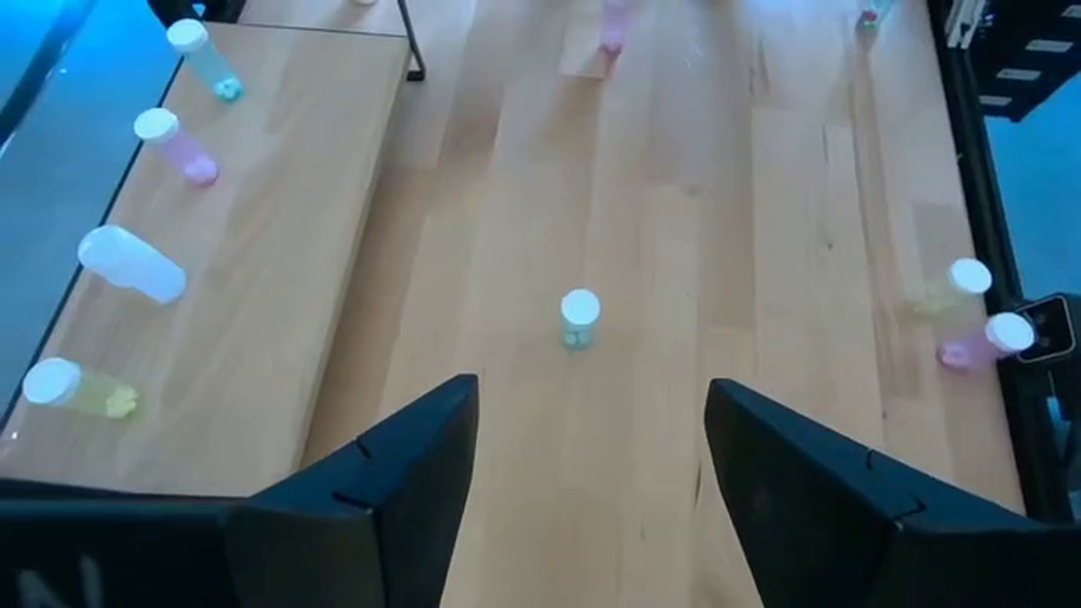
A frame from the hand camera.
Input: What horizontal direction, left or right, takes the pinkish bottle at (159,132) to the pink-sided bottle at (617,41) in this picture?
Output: right
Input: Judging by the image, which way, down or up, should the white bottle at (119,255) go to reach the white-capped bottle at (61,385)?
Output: down
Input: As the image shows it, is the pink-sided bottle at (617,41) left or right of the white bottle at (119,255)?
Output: right
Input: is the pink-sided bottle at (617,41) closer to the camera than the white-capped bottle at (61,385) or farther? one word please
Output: farther
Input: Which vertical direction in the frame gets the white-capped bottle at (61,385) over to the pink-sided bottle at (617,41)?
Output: up
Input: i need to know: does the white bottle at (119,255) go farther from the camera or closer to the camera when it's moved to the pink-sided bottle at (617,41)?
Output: farther
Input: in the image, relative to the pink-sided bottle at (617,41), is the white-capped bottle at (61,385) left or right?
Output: left
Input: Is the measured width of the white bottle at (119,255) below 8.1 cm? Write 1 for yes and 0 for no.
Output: 1
